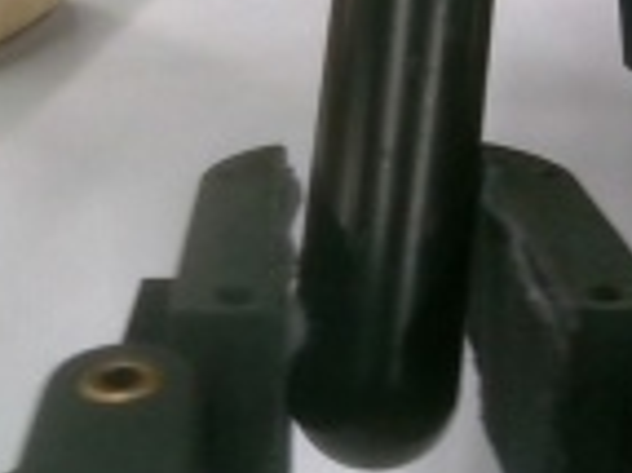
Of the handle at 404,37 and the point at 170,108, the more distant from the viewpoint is the point at 170,108.
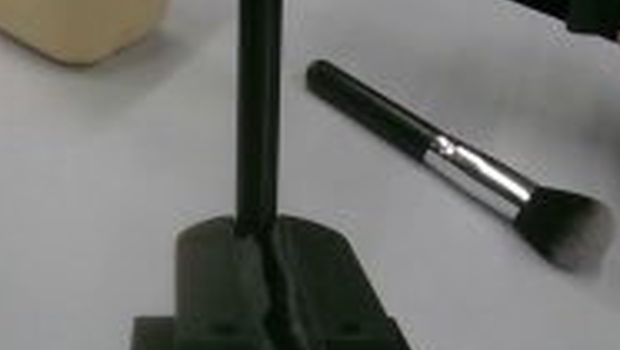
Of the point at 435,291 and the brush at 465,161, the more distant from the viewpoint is the brush at 465,161.
